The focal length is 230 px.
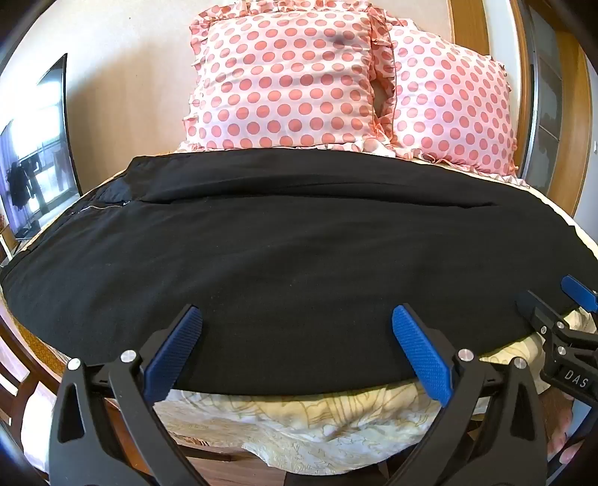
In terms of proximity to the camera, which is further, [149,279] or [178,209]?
[178,209]

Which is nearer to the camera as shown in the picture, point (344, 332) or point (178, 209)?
point (344, 332)

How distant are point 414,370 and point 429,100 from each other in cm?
55.2

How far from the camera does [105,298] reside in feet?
0.371

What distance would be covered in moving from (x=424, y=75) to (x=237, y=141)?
47.4cm

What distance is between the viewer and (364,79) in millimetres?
412

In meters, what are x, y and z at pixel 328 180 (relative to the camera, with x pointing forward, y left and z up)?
(0.237, -0.032, 0.070)

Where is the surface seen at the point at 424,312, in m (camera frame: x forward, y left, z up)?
(0.117, -0.075, -0.039)

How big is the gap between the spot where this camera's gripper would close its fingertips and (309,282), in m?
0.016

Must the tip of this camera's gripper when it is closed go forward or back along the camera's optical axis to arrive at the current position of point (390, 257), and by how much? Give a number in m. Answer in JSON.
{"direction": "forward", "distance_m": 0.028}

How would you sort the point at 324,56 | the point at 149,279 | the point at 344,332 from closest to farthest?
the point at 344,332 < the point at 149,279 < the point at 324,56

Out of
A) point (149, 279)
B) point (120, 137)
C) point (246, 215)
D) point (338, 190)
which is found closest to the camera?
point (149, 279)

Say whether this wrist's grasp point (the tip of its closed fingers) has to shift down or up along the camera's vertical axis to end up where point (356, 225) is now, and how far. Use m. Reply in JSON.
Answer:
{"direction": "up", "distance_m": 0.053}

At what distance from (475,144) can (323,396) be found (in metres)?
0.594

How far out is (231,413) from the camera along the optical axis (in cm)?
8.3

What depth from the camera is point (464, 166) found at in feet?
1.381

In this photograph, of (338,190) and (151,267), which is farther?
(338,190)

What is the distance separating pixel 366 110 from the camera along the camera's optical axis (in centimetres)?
43.8

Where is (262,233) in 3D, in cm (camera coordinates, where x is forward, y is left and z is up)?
(18.1, 2.9, 1.0)

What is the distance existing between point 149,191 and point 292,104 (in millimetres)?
343

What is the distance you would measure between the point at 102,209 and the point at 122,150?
0.587 meters

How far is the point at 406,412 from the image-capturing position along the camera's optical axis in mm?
82

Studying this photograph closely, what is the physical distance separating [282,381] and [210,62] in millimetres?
640

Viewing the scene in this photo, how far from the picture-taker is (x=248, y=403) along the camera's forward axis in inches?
3.23

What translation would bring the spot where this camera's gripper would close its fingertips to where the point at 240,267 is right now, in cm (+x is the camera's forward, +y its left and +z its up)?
(1.6, 3.8, 2.1)

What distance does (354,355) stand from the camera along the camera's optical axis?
0.318ft

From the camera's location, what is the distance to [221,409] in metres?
0.082
